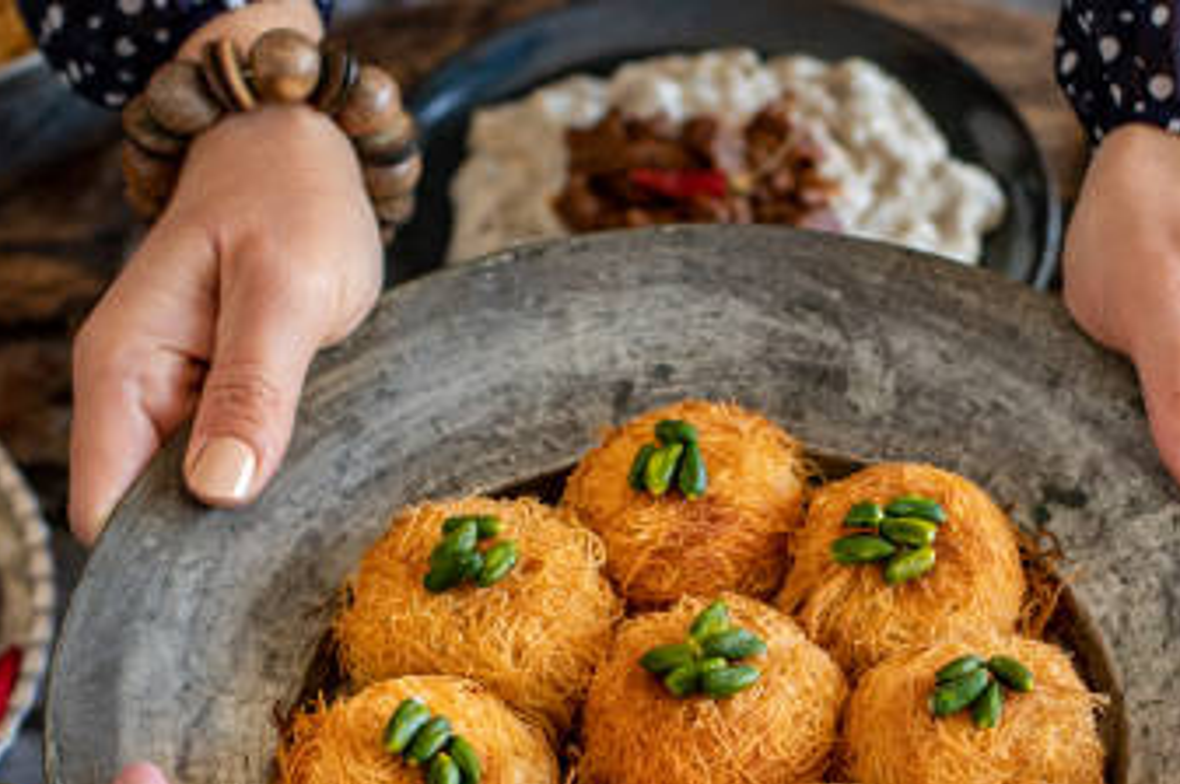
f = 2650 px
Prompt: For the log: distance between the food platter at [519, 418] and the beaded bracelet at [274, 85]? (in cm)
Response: Around 15.1 cm.

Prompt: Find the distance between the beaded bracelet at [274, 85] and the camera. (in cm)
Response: Around 82.7 cm.

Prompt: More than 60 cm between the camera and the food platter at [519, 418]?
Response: Yes.

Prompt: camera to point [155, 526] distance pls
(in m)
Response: Around 0.727 m.

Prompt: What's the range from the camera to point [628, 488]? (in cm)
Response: Around 73.8 cm.

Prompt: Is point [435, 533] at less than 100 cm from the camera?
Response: Yes.

